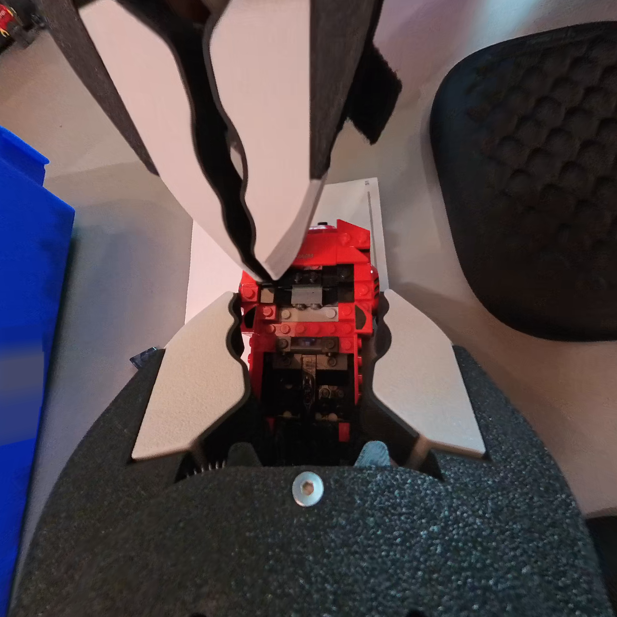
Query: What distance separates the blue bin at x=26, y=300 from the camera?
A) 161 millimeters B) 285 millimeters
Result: A
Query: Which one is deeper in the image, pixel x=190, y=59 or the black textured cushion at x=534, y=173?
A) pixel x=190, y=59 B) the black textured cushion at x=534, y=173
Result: B
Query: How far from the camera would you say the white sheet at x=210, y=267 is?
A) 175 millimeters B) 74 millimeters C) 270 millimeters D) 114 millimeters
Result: A
